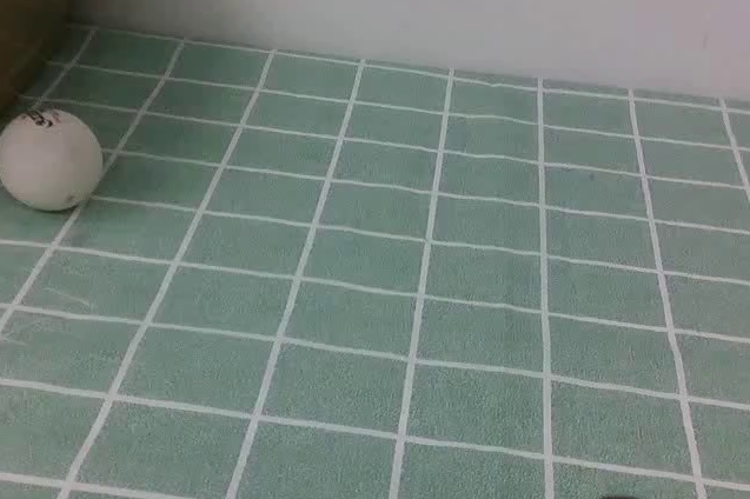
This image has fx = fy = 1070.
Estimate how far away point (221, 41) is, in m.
0.597
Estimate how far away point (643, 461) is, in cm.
35.0
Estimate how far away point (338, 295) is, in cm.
40.9
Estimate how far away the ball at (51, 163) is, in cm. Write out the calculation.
Physical size ≈ 4.0 cm
Opposite edges: (10, 122), (85, 197)
Size in the image = sqrt((85 - 10)^2 + (197 - 122)^2) = 106 px
Depth = focal length * physical size / size in the image = 1070 * 4.0 / 106 = 40.4 cm
